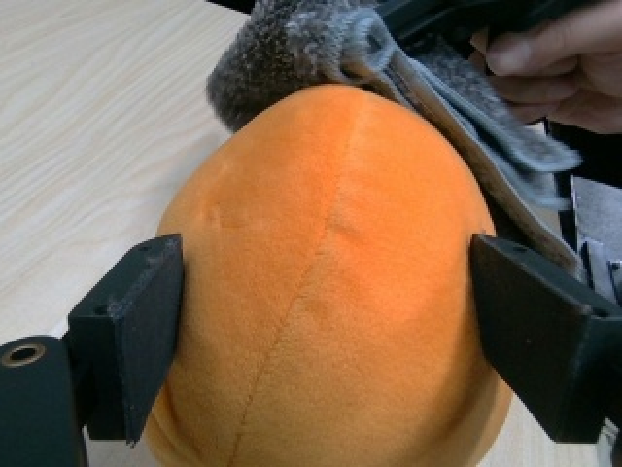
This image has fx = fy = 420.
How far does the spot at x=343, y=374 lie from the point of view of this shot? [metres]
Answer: 0.077 metres
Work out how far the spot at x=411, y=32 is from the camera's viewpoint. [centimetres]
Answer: 15.2 centimetres
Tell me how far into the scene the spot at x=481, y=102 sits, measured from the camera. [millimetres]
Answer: 155 millimetres
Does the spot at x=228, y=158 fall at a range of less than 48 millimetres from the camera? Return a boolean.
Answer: false
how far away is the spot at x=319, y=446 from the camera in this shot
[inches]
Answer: 3.0 inches
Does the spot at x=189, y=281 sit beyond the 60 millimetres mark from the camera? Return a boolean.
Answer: true
